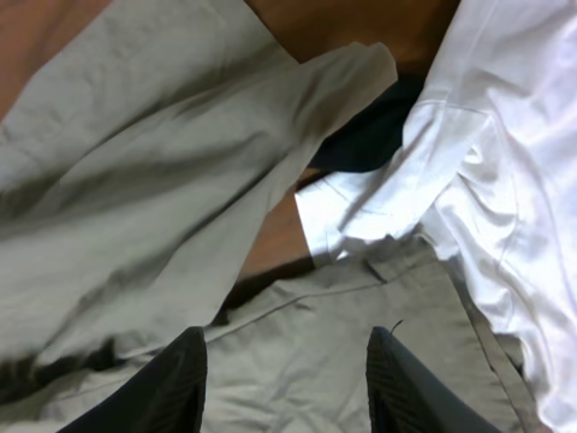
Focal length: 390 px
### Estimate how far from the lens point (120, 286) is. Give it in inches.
11.3 inches.

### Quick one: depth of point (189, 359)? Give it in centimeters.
7.9 centimeters.

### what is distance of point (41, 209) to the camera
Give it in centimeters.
30.5 centimeters.

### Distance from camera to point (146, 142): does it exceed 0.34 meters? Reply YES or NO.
NO.

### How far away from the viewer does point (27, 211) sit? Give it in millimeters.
314 millimeters.

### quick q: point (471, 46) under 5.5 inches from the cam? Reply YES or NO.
NO.

